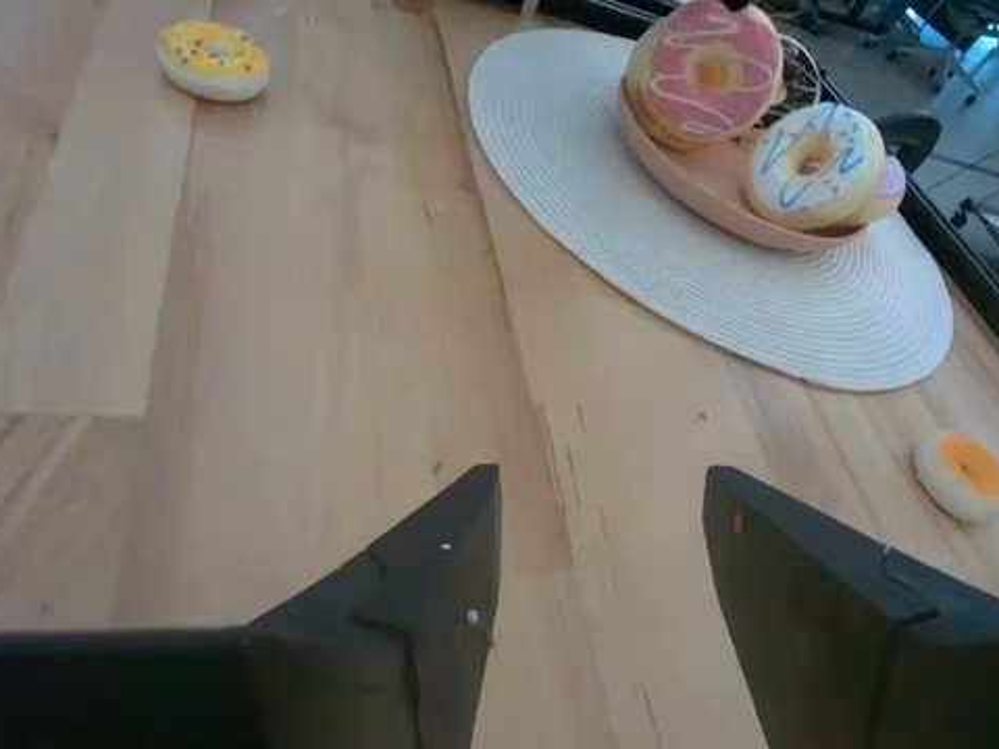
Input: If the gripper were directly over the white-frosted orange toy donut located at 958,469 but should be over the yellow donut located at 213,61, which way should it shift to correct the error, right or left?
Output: left
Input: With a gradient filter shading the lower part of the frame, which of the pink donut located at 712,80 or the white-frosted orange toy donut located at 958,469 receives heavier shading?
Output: the white-frosted orange toy donut
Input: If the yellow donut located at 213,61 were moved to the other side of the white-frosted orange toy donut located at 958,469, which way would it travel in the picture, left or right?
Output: right
